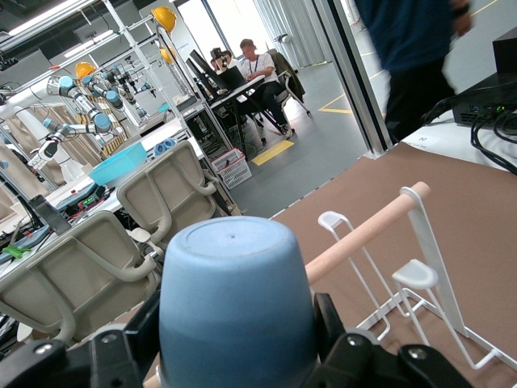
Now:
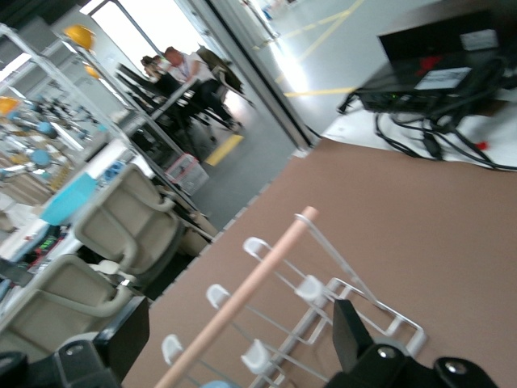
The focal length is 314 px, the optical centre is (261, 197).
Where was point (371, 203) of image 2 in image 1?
[458, 216]
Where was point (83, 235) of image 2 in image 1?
[125, 198]
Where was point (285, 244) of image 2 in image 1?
[384, 218]
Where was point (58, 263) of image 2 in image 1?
[96, 217]
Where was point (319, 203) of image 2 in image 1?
hidden
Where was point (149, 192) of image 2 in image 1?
[195, 172]
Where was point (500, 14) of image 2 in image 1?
out of view
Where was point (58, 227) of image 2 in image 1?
[103, 188]
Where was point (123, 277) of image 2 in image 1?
[152, 248]
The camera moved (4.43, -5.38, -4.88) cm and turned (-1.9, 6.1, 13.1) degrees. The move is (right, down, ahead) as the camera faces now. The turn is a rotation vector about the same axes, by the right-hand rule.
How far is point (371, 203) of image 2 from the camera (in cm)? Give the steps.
In image 1: (458, 216)
Lens distortion: small
Without the rotation = (458, 216) rotated by (1.9, -6.1, -13.1) degrees = (413, 166)
Shift in x = 413 - 371 = 42 px
Pixels from centre = 413 - 261 = 152 px
Depth = (focal length * move right - pixels from centre * move ahead) / shift = (314 * 4.43 - 152 * (-4.88)) / 42 = (1391.02 - (-741.76)) / 42 = 2132.78 / 42 = 50.8 cm
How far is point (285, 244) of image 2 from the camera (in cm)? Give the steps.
In image 1: (384, 218)
Lens distortion: small
Without the rotation = (384, 218) rotated by (1.9, -6.1, -13.1) degrees = (347, 183)
Shift in x = 347 - 285 = 62 px
Pixels from centre = 347 - 261 = 86 px
Depth = (focal length * move right - pixels from centre * move ahead) / shift = (314 * 4.43 - 86 * (-4.88)) / 62 = (1391.02 - (-419.68)) / 62 = 1810.7 / 62 = 29.2 cm
